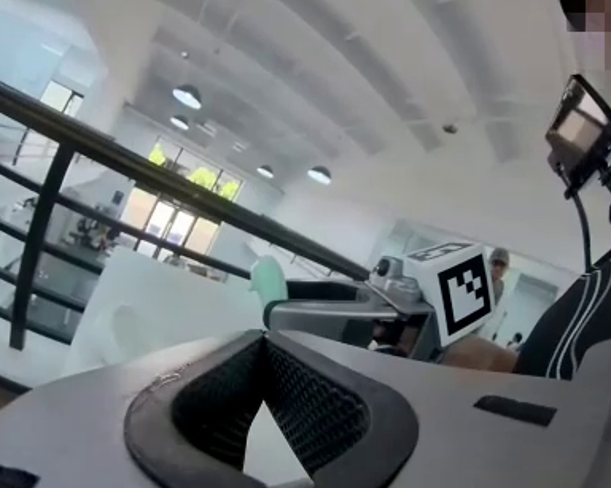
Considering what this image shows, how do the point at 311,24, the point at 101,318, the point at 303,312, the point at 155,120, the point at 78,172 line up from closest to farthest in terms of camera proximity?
the point at 303,312
the point at 101,318
the point at 311,24
the point at 78,172
the point at 155,120

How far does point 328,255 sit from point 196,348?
1090mm

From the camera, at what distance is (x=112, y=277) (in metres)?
0.41

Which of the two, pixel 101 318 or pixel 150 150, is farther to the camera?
pixel 150 150

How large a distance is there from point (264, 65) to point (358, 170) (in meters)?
3.32

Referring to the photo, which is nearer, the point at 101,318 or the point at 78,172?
the point at 101,318

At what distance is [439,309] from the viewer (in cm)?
18.0

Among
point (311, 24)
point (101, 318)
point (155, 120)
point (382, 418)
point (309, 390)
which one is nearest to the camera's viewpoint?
point (382, 418)

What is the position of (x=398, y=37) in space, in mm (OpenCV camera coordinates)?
(1335, -2586, 2441)

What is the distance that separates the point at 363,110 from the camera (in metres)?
4.26

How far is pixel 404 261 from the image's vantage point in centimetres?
23.3

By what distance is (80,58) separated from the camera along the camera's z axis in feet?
8.79

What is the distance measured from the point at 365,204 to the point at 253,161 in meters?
3.29

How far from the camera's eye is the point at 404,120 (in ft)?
13.40

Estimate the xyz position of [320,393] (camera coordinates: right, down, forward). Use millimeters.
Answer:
(7, 51, 78)

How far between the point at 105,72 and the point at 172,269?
5733 mm

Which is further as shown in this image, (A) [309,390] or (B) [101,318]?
(B) [101,318]

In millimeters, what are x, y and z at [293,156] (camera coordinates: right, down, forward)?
(-287, -2469, 6527)

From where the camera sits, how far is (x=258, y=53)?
11.325 ft

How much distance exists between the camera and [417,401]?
0.204 feet

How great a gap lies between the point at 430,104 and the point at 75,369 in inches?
184.83

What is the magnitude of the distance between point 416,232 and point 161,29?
7.18m

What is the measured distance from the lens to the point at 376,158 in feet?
18.33
